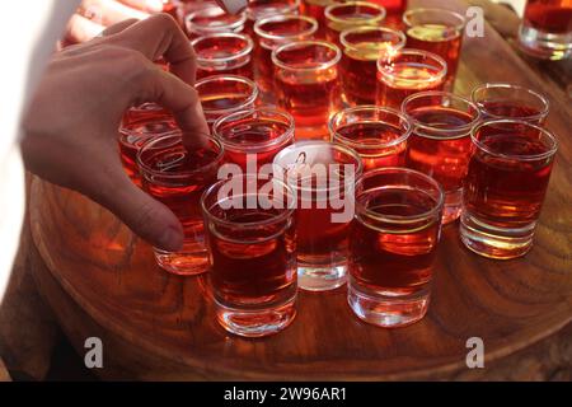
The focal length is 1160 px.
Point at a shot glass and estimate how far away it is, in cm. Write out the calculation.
Position in the image: (393, 246)
Edge pixels: (384, 327), (402, 168)
Size in the image = sqrt((402 - 384)**2 + (327 - 168)**2) = 160 px
Actual size ~ 7.7 cm
Distance from the camera = focal length * actual size / size in the image = 1160 * 7.7 / 160 = 55.8 cm
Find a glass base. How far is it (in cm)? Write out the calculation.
Position in the image: (388, 307)
Edge pixels: (348, 303), (426, 310)
Size in the image = sqrt((426 - 348)**2 + (310 - 303)**2) = 78 px
Actual size ~ 3.8 cm
Distance from the camera = focal length * actual size / size in the image = 1160 * 3.8 / 78 = 56.5 cm
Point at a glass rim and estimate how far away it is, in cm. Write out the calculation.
Position in the image: (248, 224)
Edge pixels: (201, 202), (295, 202)
Size in the image = 295 - 201 = 94 px
Actual size ~ 4.4 cm
Distance from the camera = focal length * actual size / size in the image = 1160 * 4.4 / 94 = 54.3 cm
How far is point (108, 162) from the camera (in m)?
0.542
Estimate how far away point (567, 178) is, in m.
0.674
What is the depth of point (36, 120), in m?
0.526
